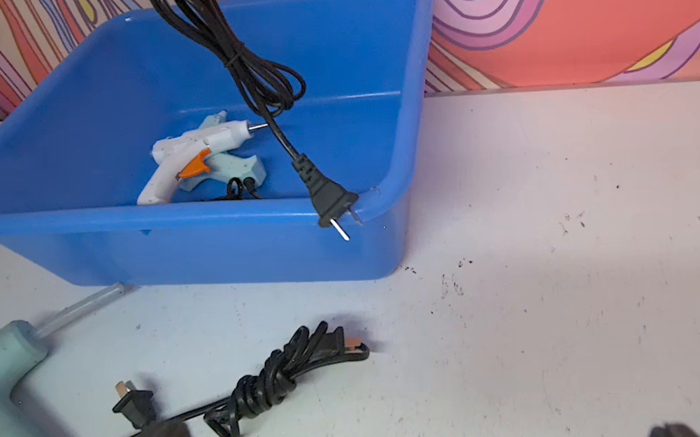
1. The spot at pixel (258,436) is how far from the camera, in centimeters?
37.4 centimeters
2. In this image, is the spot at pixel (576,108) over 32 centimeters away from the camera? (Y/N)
Y
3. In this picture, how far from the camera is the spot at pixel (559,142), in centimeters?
46.3 centimeters
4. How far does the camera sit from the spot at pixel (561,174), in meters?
0.438 meters
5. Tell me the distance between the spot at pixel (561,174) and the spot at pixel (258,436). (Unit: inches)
13.3 inches
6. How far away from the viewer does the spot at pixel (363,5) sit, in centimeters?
51.0 centimeters
